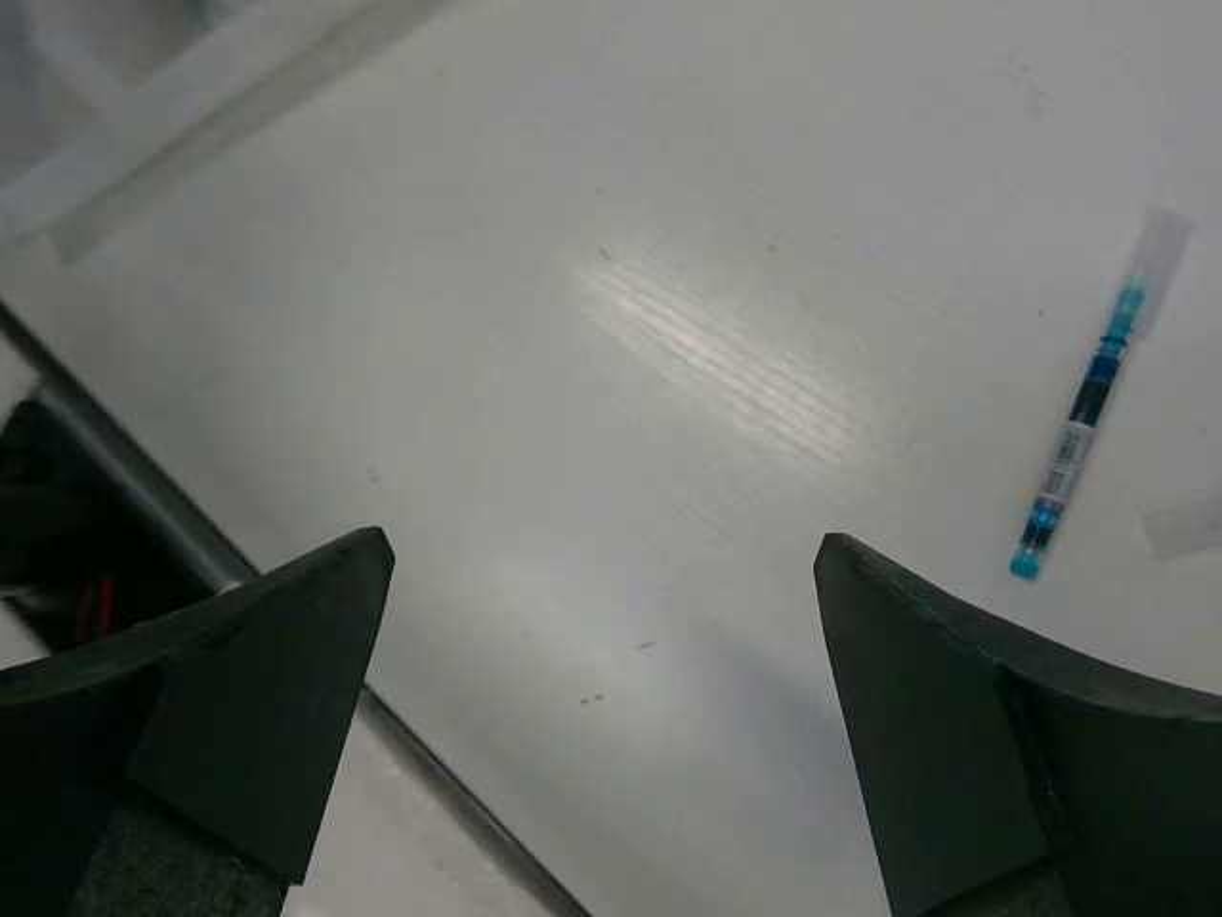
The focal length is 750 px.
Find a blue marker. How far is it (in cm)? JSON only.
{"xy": [1165, 237], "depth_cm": 27.1}
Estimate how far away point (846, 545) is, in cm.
13.4
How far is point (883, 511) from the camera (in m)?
0.296
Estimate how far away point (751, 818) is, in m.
0.301
